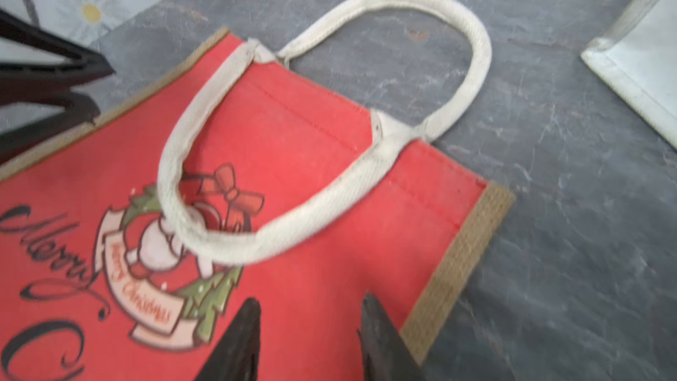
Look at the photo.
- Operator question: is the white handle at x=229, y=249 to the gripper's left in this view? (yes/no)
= yes
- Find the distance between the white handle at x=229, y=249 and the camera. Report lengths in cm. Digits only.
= 15.7
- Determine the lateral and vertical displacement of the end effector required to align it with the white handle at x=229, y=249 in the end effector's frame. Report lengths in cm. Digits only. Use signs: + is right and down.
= -4.3, 2.6
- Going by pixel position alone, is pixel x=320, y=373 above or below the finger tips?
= below
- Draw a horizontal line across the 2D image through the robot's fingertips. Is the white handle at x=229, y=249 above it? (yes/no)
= yes
